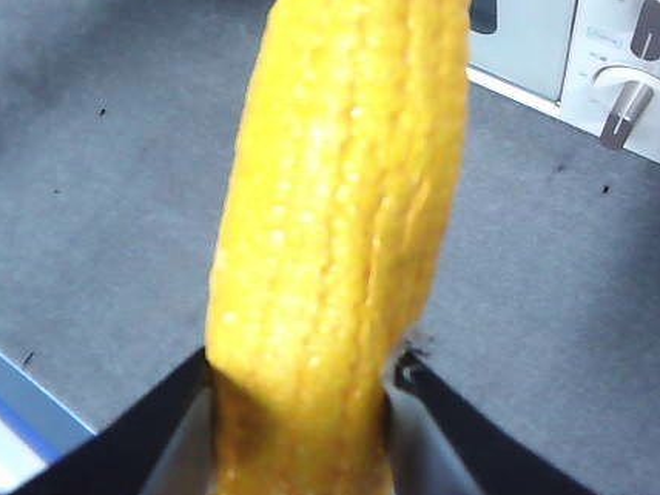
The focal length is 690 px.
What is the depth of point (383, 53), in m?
0.103
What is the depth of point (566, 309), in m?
0.346
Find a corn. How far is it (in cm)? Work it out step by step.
Location: (344, 218)
Edges: (223, 215), (437, 261)
Apparent span = √((437 − 223)² + (261 − 215)²) = 219 px
Real span ≈ 3.7 cm
Distance from the camera = focal length × real span ÷ apparent span = 690 × 3.7 ÷ 219 = 11.7 cm
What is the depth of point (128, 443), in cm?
9.2
